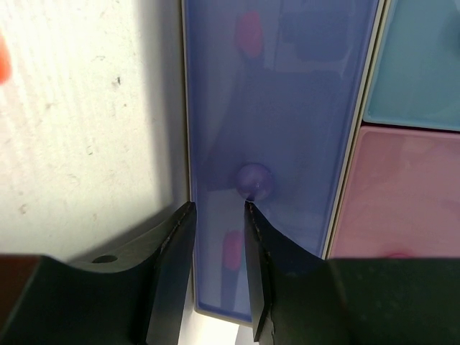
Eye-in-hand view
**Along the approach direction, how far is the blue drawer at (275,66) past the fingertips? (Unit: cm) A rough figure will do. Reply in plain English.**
Counting only the direction the gripper points, the blue drawer at (275,66) is ahead of the jaw tips by 3 centimetres.

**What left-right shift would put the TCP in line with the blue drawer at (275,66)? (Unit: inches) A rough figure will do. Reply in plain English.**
For the fingers to line up with the blue drawer at (275,66), the hand should shift 1 inch right.

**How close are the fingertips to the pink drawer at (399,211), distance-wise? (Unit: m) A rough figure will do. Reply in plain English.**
The gap from the gripper tips to the pink drawer at (399,211) is around 0.09 metres.

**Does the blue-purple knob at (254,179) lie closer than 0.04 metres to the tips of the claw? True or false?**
True

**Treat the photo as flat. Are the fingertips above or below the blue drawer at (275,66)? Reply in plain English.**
In the photo, the fingertips are below the blue drawer at (275,66).

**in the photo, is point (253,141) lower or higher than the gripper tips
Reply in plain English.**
In the photo, point (253,141) appears higher than the gripper tips.

